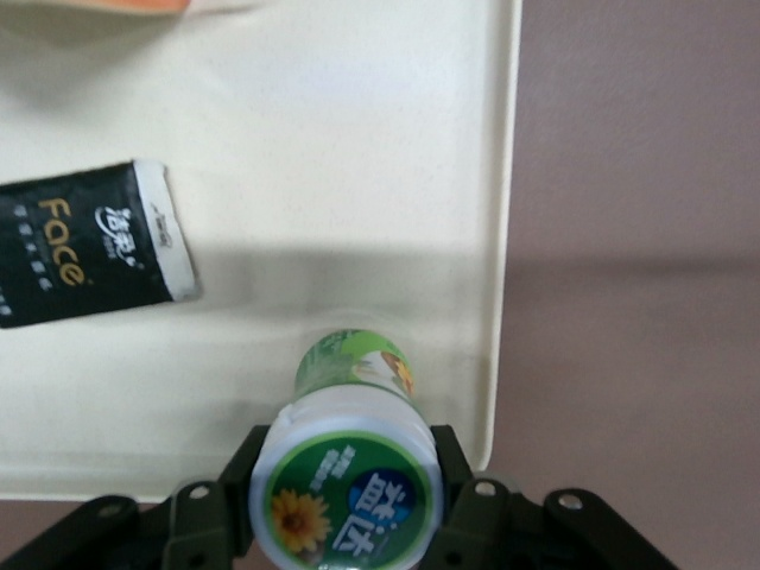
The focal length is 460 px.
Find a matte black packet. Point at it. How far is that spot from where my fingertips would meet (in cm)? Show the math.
Where the fingertips would meet: at (356, 442), depth ≈ 15.5 cm
Matte black packet: at (89, 259), depth ≈ 17.0 cm
Forward = object depth - fingertip depth = 17.0 - 15.5 = 1.5 cm
Right of the fingertips ≈ -10.1 cm
Down from the fingertips ≈ -6.3 cm
Distance = sqrt(forward^2 + right^2 + down^2) = sqrt(1.5^2 + (-10.1)^2 + (-6.3)^2) = 12.0 cm
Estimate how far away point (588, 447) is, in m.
0.21
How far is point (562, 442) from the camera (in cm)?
21.2
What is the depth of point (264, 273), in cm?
19.6
